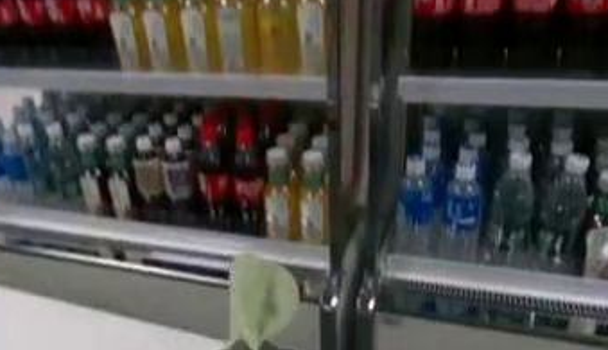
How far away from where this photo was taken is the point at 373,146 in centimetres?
97.3

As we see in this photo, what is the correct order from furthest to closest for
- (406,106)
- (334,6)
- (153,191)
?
(153,191), (406,106), (334,6)

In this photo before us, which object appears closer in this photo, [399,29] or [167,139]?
[399,29]

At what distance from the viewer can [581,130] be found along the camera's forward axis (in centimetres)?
111.0

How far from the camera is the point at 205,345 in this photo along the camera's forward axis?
35.3 centimetres

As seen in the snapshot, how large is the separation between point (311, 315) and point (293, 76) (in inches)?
17.00

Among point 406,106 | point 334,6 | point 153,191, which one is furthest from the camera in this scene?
point 153,191

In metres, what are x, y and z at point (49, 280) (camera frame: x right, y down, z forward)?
(-0.563, 0.232, 1.246)

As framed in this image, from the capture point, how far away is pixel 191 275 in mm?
1125

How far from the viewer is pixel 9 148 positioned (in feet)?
4.219

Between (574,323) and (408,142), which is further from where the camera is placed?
(408,142)

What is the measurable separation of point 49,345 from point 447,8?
0.772 meters

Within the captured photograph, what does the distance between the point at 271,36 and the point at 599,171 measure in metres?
0.564

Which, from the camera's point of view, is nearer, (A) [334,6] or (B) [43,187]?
(A) [334,6]

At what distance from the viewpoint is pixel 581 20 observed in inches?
35.28

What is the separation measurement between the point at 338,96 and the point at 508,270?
419mm

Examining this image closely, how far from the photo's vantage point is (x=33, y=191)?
1.337 meters

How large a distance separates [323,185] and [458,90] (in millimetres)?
295

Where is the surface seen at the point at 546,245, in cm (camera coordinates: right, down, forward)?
(40.0, 11.9, 103.0)

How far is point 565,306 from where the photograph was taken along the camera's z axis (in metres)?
0.988

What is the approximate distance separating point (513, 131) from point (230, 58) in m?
0.506

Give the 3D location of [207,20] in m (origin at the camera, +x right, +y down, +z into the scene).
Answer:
(-0.172, -0.267, 1.051)

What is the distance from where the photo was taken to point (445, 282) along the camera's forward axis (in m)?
1.034
